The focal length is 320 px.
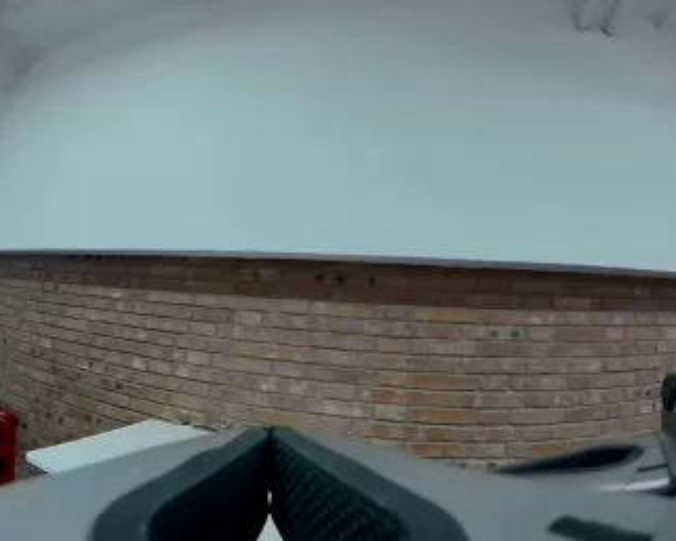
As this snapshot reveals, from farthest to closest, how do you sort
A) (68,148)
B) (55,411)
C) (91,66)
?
(91,66), (68,148), (55,411)

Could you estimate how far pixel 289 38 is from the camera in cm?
131.9

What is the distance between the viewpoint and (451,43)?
1273mm

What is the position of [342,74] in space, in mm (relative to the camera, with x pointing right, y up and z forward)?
(45, 827, 1239)

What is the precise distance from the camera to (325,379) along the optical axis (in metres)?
1.08

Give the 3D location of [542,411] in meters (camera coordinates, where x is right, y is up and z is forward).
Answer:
(0.749, -0.491, 1.036)

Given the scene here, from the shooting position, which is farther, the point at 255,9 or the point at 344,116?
the point at 255,9

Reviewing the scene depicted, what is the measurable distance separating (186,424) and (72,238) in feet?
3.15

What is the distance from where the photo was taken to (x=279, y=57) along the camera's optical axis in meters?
1.29

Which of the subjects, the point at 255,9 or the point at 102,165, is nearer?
the point at 102,165

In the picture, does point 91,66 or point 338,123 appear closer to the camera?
point 338,123

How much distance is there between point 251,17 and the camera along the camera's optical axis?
1.39m

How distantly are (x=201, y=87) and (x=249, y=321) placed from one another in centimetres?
110.4

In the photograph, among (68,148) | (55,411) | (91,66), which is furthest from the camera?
(91,66)

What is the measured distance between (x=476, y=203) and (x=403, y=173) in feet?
0.89

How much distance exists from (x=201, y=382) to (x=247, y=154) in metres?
0.90

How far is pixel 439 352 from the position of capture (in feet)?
3.60

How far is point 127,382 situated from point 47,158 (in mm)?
1324

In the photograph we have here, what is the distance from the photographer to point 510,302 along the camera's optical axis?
3.737 ft

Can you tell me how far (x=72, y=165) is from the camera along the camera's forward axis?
3.936 ft

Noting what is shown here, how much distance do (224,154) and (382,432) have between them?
118.7 centimetres

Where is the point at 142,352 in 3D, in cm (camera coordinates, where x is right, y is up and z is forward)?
(-78.2, -34.1, 110.2)

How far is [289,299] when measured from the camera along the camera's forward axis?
1155 millimetres
